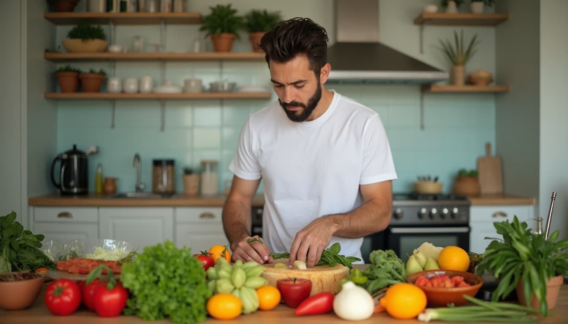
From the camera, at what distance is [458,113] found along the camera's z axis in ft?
14.2

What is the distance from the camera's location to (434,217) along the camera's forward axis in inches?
143

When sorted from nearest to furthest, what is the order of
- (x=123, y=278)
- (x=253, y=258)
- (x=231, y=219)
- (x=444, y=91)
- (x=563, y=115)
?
(x=123, y=278), (x=253, y=258), (x=231, y=219), (x=563, y=115), (x=444, y=91)

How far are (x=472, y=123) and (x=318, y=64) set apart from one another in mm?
2686

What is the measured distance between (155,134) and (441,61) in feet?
7.68

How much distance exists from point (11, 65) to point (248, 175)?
7.62 feet

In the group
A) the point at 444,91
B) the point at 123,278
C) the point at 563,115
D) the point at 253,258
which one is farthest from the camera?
the point at 444,91

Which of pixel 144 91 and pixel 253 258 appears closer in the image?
pixel 253 258

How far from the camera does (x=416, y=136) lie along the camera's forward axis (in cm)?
432

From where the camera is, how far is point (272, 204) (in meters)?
2.33

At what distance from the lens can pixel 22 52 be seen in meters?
3.76

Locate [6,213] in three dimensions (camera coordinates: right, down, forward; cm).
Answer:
(-192, 36, 374)

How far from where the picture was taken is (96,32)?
405 cm

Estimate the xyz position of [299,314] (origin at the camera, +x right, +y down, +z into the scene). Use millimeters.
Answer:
(37, 376, 1335)

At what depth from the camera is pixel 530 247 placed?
4.41 feet

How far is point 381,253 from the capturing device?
1.48m

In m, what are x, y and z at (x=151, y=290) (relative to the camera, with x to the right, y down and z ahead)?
(-0.30, 0.29, 1.24)

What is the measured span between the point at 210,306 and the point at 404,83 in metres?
3.31

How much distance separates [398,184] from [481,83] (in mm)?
996

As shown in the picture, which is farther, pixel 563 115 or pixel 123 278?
pixel 563 115

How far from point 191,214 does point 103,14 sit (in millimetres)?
1621

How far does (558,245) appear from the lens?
1343 mm

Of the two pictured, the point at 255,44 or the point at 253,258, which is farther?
the point at 255,44
